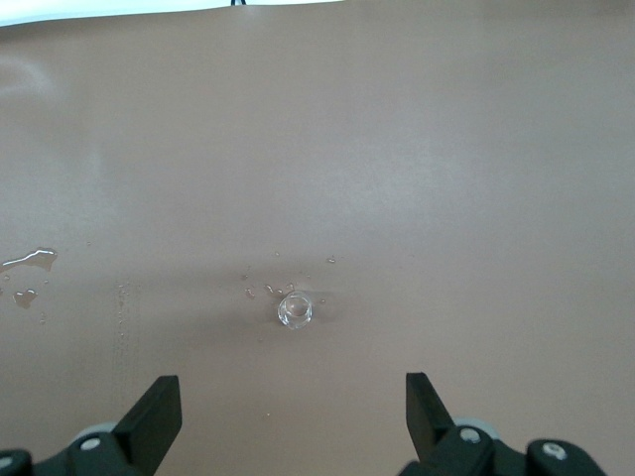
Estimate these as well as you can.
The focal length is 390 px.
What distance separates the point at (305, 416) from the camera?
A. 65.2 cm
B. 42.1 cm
A
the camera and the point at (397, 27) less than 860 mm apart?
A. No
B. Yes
B
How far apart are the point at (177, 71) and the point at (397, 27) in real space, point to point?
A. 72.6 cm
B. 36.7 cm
B
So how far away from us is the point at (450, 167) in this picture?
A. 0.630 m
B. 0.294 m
A
